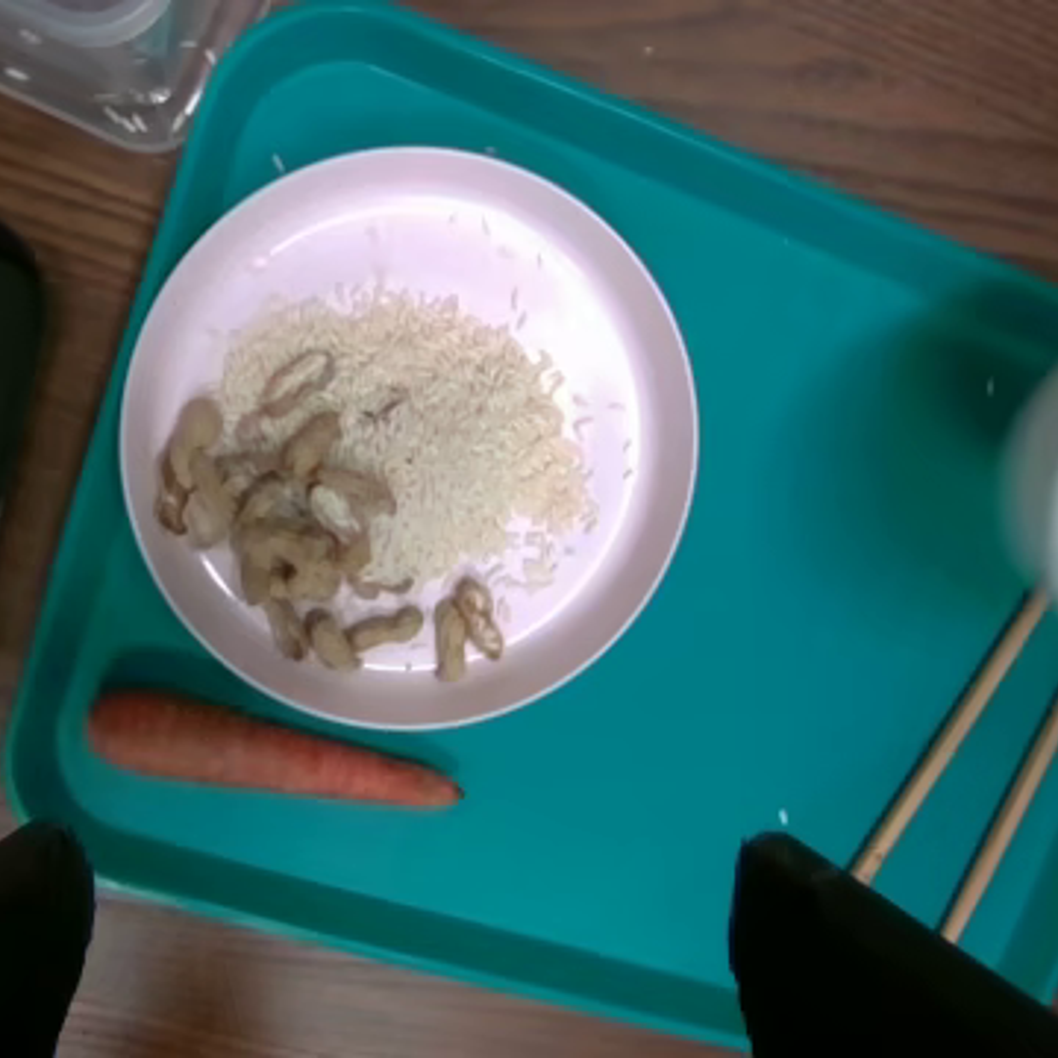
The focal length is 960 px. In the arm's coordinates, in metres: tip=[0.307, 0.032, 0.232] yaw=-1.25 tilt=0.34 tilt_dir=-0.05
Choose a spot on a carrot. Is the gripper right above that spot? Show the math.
Carrot: at (166, 736)
Where the gripper would land: (324, 548)
Gap right in the image ≈ -0.051 m
Gap up in the image ≈ -0.060 m
Image right, in the arm's axes = (cos(yaw), sin(yaw)) = (cos(-1.25), sin(-1.25)) = (0.315, -0.949)
Image up, in the arm's axes = (-sin(yaw), cos(yaw)) = (0.949, 0.315)
Move = gap right × image right + gap up × image up = -0.051 × (0.315, -0.949) + (-0.060) × (0.949, 0.315) = (-0.073, 0.029) m
Target = tip + move = (0.307, 0.032) + (-0.073, 0.029) = (0.234, 0.061) m
Length of the move = √((-0.073)² + 0.029²) = 0.079 m
Lined up (within 0.02 m)? 0.079 ≥ 0.02, so no
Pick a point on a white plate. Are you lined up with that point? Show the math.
White plate: at (415, 218)
Where the gripper would land: (324, 548)
Gap right in the image ≈ 0.030 m
Gap up in the image ≈ 0.105 m
Image right, in the arm's axes = (cos(yaw), sin(yaw)) = (cos(-1.25), sin(-1.25)) = (0.315, -0.949)
Image up, in the arm's axes = (-sin(yaw), cos(yaw)) = (0.949, 0.315)
Move = gap right × image right + gap up × image up = 0.030 × (0.315, -0.949) + 0.105 × (0.949, 0.315) = (0.109, 0.005) m
Target = tip + move = (0.307, 0.032) + (0.109, 0.005) = (0.416, 0.037) m
Length of the move = √(0.109² + 0.005²) = 0.109 m
Lined up (within 0.02 m)? 0.109 ≥ 0.02, so no
